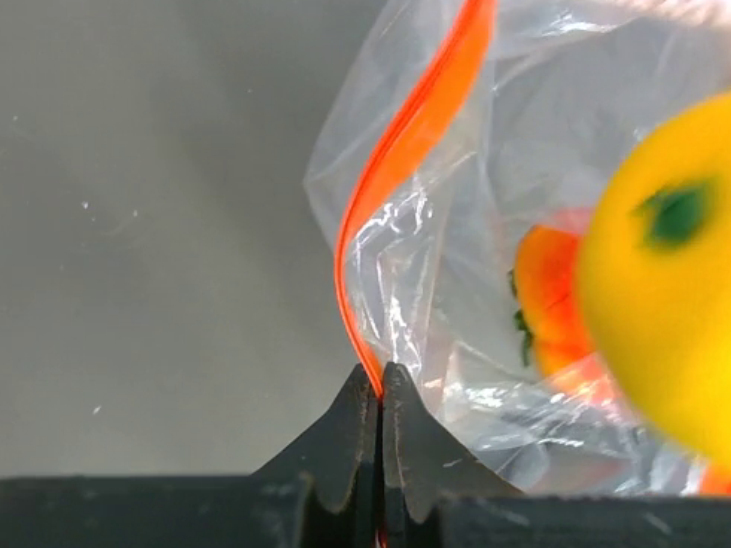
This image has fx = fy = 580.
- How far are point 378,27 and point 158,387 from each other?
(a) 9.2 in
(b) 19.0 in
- (a) 9.2 in
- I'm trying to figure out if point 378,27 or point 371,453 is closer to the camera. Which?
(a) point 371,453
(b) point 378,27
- (a) point 371,453
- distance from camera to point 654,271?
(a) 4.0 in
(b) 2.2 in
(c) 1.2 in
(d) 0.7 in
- (a) 4.0 in
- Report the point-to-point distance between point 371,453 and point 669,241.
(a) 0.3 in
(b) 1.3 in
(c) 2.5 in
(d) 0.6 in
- (c) 2.5 in
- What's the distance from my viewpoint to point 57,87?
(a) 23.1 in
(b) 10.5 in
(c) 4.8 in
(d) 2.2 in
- (b) 10.5 in
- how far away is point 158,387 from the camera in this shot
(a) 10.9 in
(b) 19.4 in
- (a) 10.9 in
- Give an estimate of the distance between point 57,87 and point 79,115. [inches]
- 0.6 in
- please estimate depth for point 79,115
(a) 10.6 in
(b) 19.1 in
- (a) 10.6 in
